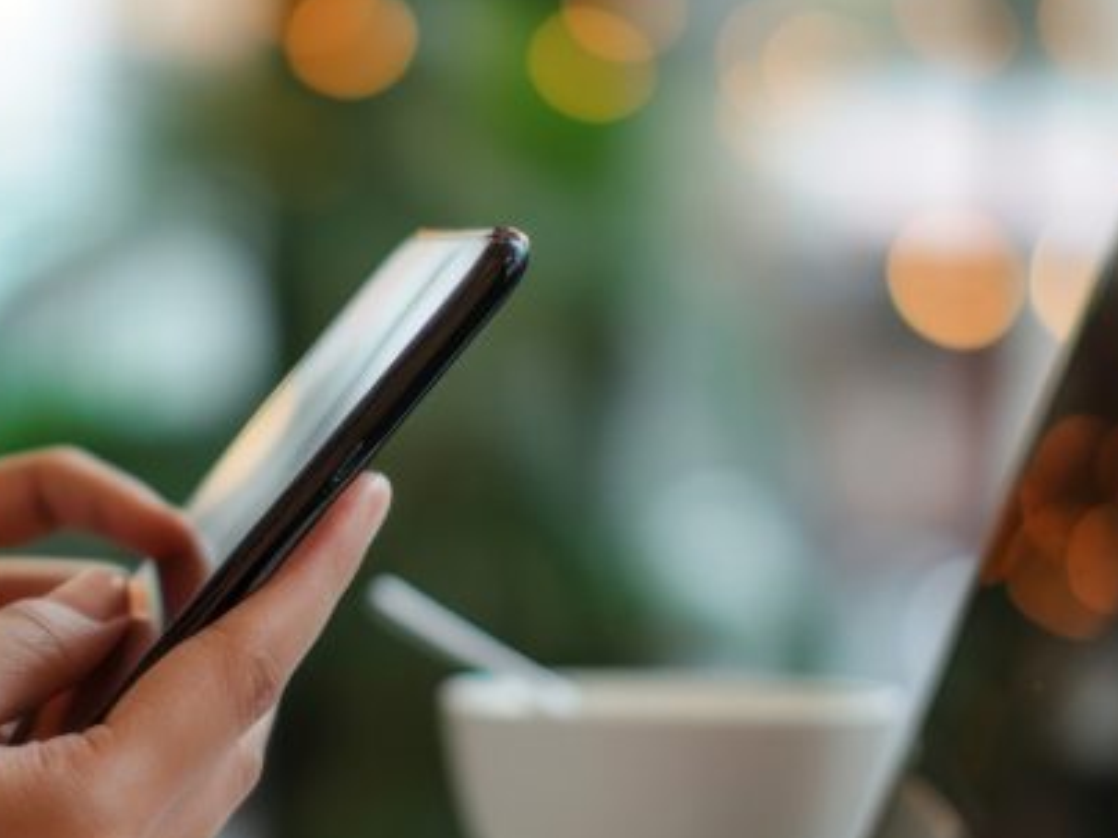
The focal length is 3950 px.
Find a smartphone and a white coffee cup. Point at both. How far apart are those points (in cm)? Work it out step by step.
Smartphone: pixel (325, 427), depth ~ 73.1 cm
White coffee cup: pixel (668, 792), depth ~ 94.9 cm
Difference in the image plane ~ 11.6 cm
Depth difference = 94.9 - 73.1 = 21.8 cm
Total distance = sqrt(difference in the image plane**2 + depth difference**2) = sqrt(11.6**2 + 21.8**2) = 24.7 cm
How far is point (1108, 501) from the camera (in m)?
0.805
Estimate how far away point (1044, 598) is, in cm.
82.6
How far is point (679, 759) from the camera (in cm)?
94.7
